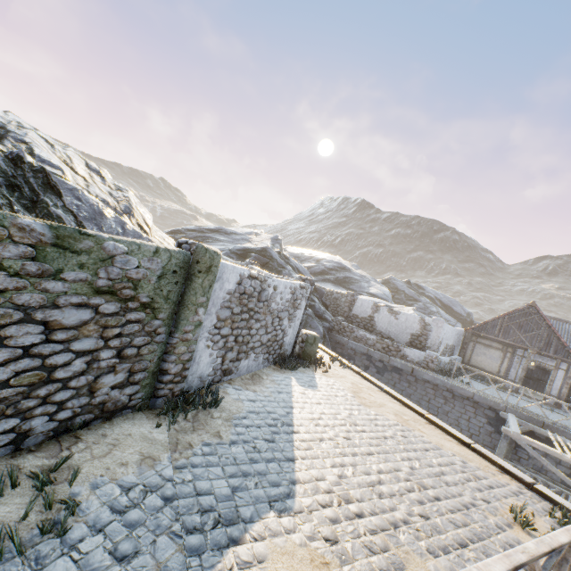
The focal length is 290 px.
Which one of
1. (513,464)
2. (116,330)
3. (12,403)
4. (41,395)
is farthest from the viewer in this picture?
(513,464)

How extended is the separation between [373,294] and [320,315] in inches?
513

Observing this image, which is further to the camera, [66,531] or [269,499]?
[269,499]

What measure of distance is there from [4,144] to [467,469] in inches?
595

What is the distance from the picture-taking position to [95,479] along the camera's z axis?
11.8 feet

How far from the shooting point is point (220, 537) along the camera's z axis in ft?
11.0

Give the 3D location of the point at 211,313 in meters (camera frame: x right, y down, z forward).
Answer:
(-1.61, 0.61, 6.23)

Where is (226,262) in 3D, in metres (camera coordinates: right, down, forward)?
(-1.30, -0.50, 6.25)

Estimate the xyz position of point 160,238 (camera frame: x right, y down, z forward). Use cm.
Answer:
(-593, -222, 1351)

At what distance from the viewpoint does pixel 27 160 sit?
18.3 feet

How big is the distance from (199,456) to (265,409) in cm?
232

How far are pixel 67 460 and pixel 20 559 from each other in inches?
43.1

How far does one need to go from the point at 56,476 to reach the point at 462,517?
20.7 feet

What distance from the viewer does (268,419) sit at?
6.23 metres

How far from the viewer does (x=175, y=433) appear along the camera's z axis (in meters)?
4.89

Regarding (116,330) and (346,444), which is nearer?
(116,330)

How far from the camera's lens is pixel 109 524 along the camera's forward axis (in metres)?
3.12

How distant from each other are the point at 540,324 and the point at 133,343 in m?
23.5

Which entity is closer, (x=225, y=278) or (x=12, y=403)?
(x=12, y=403)

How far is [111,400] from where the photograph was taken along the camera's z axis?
183 inches

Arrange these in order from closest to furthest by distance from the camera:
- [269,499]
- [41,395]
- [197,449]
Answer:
[41,395] < [269,499] < [197,449]

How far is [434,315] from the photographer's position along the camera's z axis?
35.8 m

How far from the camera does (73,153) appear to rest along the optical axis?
41.1ft
